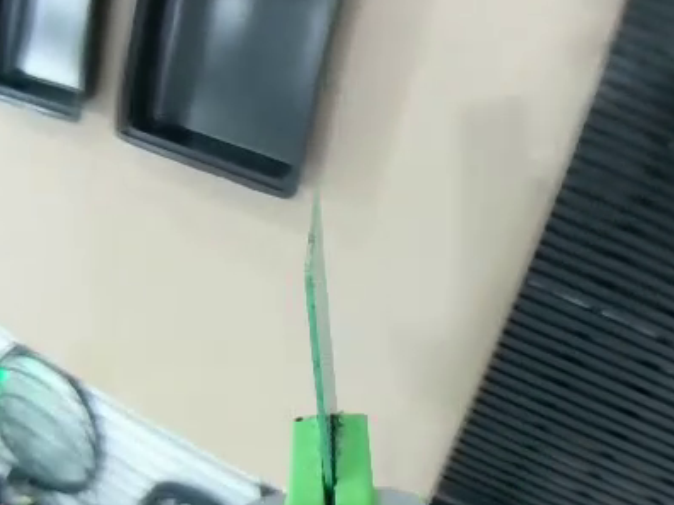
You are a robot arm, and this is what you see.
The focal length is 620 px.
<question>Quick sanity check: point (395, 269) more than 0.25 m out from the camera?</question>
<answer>yes</answer>
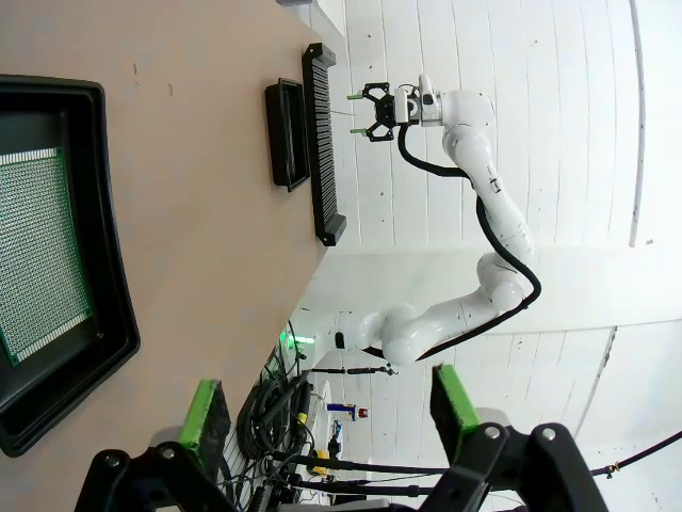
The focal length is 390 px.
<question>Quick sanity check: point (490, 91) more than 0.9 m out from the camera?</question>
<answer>yes</answer>
